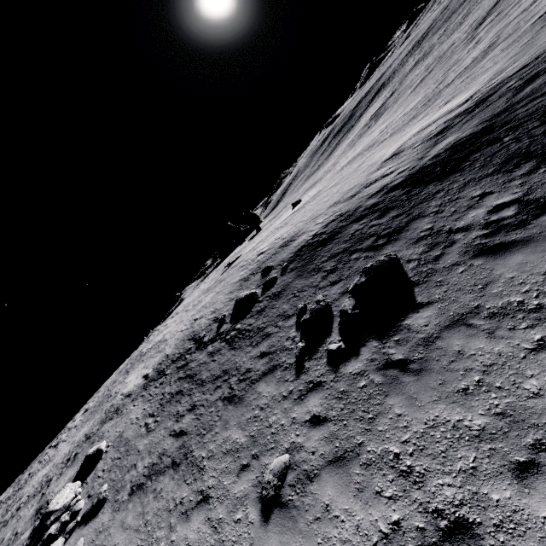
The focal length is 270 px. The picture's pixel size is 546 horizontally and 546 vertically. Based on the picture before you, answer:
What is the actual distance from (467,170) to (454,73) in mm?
19887

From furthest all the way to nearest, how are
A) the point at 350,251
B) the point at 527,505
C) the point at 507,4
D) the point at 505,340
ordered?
the point at 507,4
the point at 350,251
the point at 505,340
the point at 527,505

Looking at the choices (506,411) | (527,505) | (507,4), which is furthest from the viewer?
(507,4)

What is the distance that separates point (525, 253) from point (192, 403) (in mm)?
12138

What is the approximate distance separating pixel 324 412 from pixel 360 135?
52384mm

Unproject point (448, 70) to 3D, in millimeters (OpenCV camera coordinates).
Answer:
(17189, -19865, 26766)

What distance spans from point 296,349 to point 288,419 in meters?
2.53

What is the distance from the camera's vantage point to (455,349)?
605 cm

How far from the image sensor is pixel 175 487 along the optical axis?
826 centimetres

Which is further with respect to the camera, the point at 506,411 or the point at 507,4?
the point at 507,4

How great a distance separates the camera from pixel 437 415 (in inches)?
209

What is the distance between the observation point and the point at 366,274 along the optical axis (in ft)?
31.6

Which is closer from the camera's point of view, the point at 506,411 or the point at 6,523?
the point at 506,411

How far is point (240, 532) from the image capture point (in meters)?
5.97

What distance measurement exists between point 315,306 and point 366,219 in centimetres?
612

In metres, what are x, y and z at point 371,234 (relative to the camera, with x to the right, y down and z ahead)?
(4.50, -1.77, 12.46)

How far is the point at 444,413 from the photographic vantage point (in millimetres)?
5242

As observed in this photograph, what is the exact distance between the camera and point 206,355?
14.3 meters

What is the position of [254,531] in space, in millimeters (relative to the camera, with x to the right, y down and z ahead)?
(-389, 5494, 5793)

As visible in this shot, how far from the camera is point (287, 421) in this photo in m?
7.57

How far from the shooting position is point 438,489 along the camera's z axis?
4.46 metres

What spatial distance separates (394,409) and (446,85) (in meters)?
27.7
